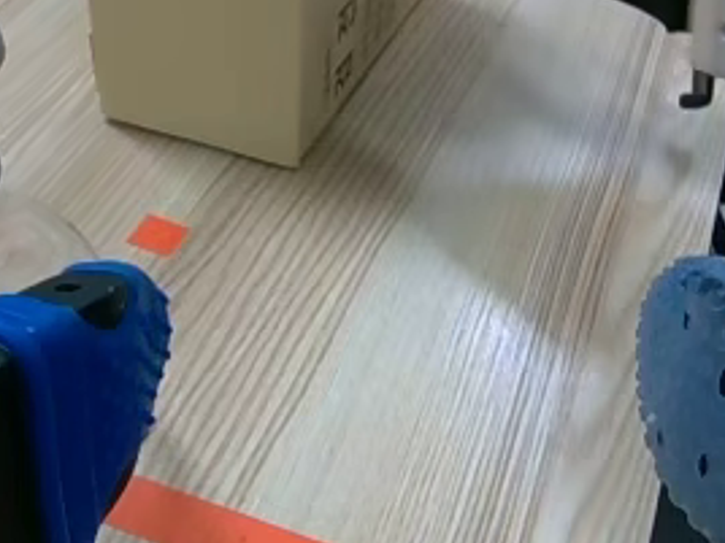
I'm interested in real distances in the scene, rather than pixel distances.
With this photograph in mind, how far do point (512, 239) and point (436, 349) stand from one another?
70 mm

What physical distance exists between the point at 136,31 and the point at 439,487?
22.9 cm

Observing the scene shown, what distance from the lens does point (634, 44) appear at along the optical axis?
0.544 meters

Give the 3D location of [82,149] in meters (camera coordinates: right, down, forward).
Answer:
(-0.122, -0.053, 0.460)

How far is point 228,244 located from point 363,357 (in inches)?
3.09

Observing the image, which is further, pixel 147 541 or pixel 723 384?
pixel 147 541

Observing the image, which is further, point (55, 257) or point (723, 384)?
point (55, 257)

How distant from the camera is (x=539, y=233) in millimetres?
436

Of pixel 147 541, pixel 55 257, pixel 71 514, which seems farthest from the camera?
pixel 147 541

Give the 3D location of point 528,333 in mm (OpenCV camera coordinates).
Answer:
(61, 23, 396)

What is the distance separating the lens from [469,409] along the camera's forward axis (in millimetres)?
369

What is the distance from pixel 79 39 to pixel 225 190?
14.1 centimetres

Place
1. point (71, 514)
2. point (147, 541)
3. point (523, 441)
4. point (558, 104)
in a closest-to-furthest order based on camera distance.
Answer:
point (71, 514) < point (147, 541) < point (523, 441) < point (558, 104)

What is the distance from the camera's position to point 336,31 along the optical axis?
1.463 feet

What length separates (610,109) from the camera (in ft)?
1.644

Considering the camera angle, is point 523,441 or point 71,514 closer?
point 71,514

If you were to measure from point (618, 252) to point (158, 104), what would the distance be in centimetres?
20.4

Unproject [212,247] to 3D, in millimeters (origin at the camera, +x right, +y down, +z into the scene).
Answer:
(-60, -10, 420)

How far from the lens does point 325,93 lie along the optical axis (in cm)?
46.1

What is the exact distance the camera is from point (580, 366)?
0.386 meters

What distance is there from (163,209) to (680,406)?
33.1 centimetres

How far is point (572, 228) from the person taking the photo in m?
0.439

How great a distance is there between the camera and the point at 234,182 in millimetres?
450
